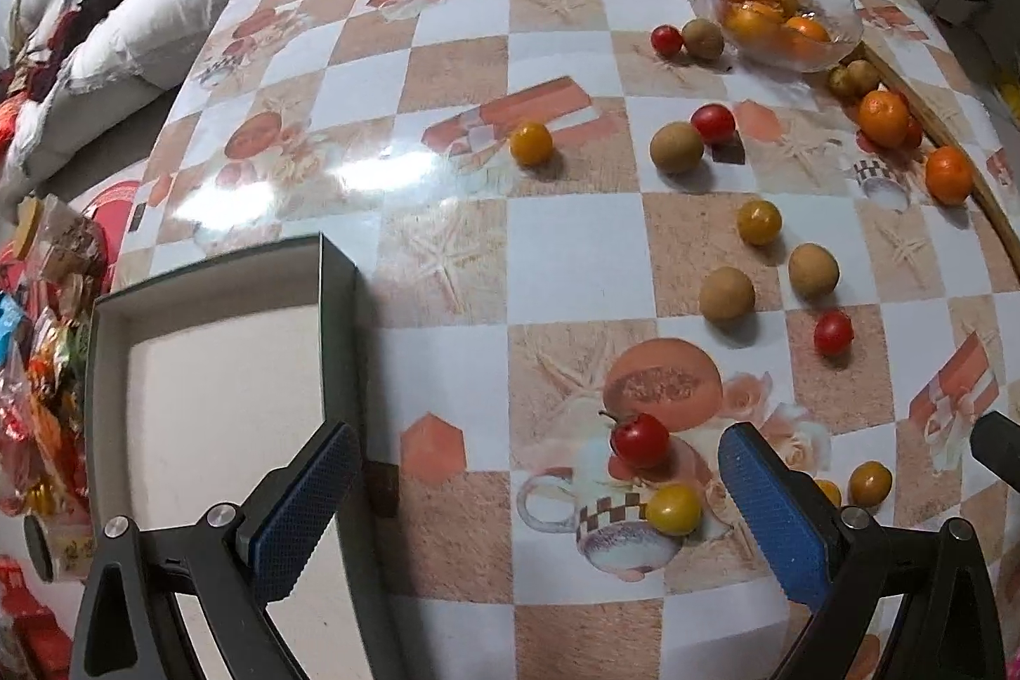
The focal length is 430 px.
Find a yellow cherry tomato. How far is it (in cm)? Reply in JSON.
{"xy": [530, 143], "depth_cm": 20.1}
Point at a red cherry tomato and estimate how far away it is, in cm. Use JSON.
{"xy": [834, 334], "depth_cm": 16.4}
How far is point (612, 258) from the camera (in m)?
0.196
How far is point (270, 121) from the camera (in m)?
0.242
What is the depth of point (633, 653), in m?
0.143
